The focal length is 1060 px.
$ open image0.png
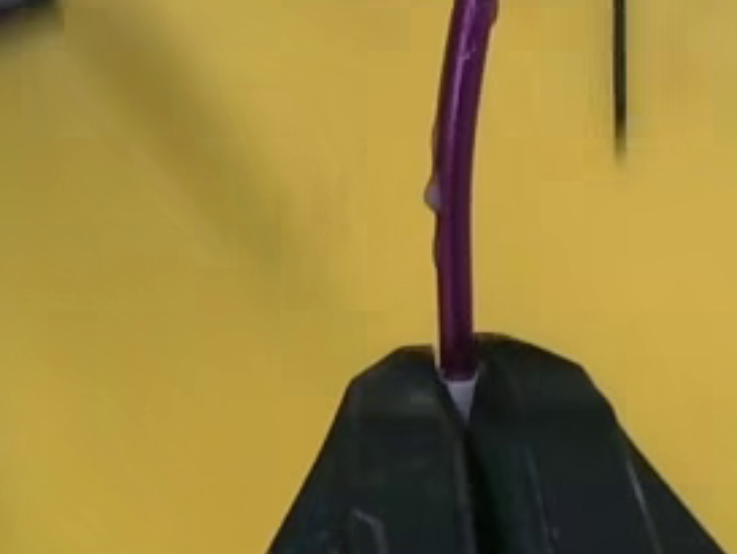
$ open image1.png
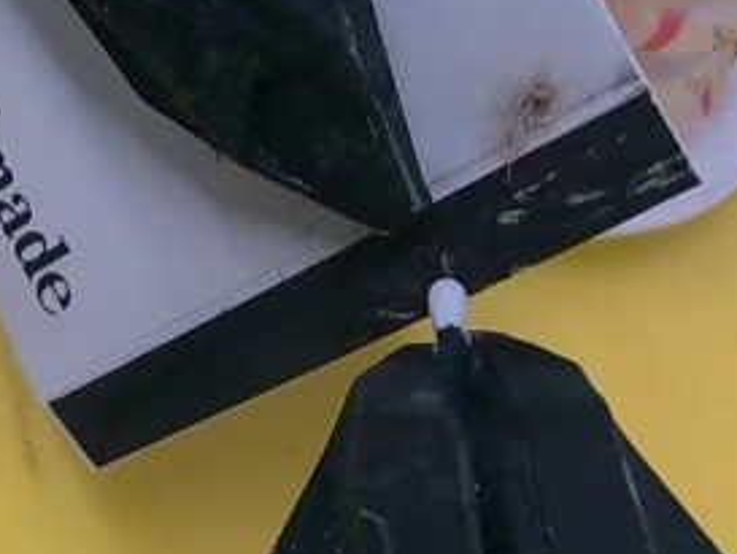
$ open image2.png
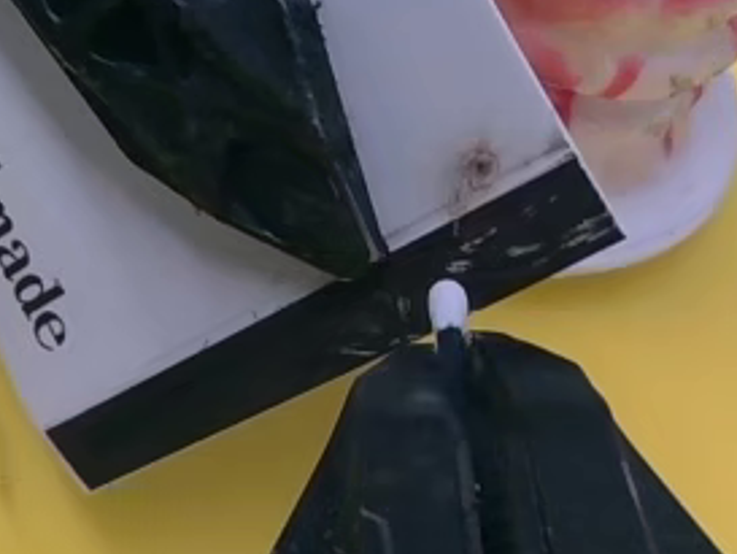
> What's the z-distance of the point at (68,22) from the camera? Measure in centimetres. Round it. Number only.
12
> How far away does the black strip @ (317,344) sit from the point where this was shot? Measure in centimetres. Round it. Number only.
13
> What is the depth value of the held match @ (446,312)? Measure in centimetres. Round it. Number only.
11
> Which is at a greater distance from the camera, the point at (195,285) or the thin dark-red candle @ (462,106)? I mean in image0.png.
point at (195,285)
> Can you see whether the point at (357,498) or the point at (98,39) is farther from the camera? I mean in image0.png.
point at (98,39)
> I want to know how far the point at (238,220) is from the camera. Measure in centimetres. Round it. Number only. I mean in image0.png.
24
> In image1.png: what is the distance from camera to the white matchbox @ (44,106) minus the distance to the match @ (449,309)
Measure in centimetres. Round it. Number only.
3
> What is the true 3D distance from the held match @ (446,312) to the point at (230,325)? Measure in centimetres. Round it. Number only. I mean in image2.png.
4
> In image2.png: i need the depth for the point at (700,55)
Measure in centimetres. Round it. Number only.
19
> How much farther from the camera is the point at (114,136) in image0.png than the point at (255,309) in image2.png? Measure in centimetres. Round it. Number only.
11
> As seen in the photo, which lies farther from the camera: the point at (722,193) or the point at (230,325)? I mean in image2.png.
point at (722,193)
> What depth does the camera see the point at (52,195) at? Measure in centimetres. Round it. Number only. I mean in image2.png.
14
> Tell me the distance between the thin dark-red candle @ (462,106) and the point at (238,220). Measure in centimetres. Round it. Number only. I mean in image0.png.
15
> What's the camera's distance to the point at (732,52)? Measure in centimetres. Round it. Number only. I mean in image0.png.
25
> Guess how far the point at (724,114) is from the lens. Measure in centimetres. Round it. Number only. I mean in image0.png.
25
